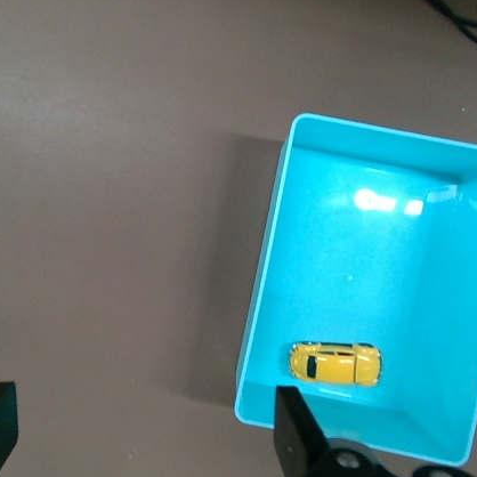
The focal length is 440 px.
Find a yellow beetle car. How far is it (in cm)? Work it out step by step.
Pixel: (318, 363)
Edge pixels: (289, 362), (380, 365)
Apparent span = sqrt((380 - 289)^2 + (365 - 362)^2) = 91 px
True span ≈ 10.4 cm
Depth = focal length * true span / apparent span = 440 * 10.4 / 91 = 50.3 cm
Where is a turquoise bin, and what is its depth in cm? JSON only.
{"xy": [393, 233], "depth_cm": 53.5}
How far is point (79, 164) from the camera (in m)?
0.55
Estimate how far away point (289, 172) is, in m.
0.54
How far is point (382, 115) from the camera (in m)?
0.54
